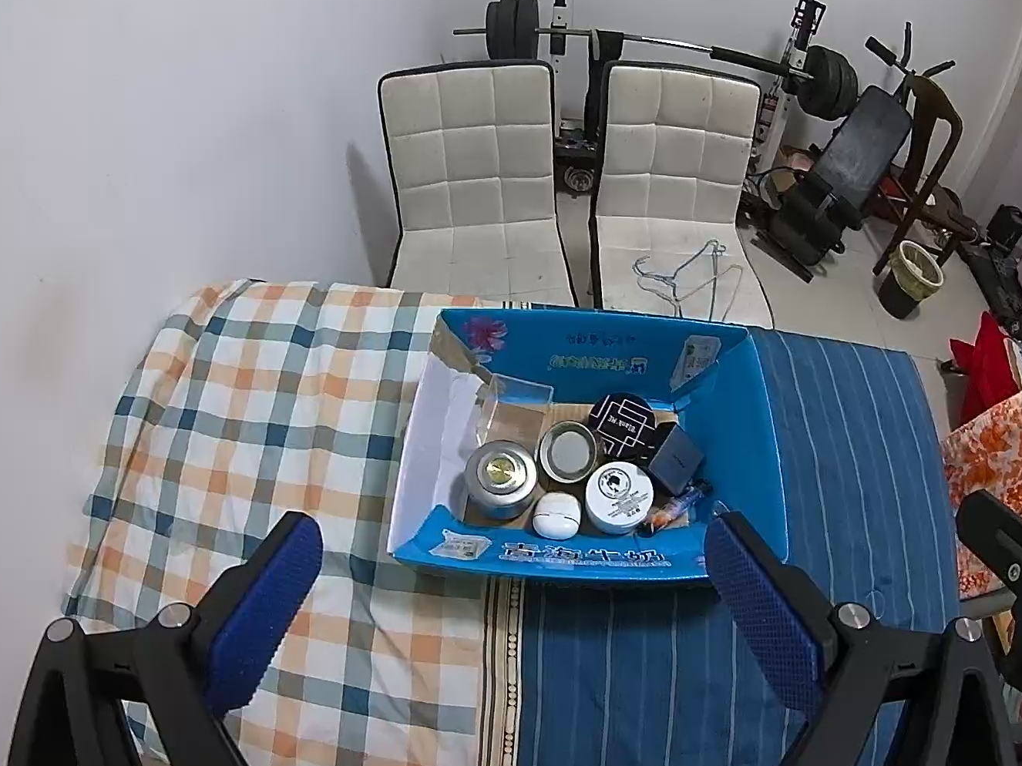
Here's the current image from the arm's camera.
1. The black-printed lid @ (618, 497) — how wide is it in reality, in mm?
67 mm
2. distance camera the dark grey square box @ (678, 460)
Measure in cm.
44 cm
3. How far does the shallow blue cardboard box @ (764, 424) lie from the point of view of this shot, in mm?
397 mm
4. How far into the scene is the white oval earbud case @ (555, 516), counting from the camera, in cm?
43 cm
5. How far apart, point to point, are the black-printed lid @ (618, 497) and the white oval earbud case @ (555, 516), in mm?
63 mm
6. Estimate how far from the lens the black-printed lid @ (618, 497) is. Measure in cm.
43 cm
